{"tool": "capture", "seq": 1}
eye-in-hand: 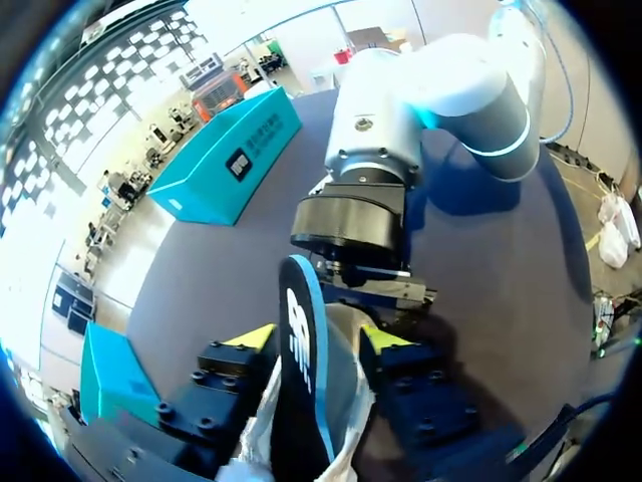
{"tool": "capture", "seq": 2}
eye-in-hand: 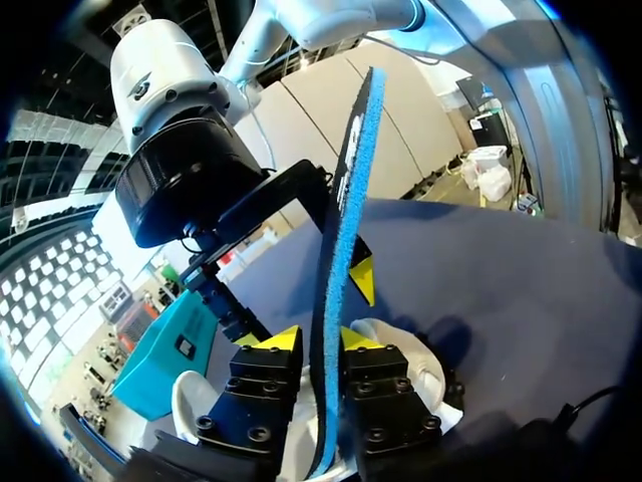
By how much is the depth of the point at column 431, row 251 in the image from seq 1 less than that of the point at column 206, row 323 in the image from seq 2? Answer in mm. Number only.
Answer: 298
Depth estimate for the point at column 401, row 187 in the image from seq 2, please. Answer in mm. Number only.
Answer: 2261
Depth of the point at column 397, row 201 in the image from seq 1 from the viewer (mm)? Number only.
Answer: 143
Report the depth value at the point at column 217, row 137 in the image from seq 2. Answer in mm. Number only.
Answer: 72
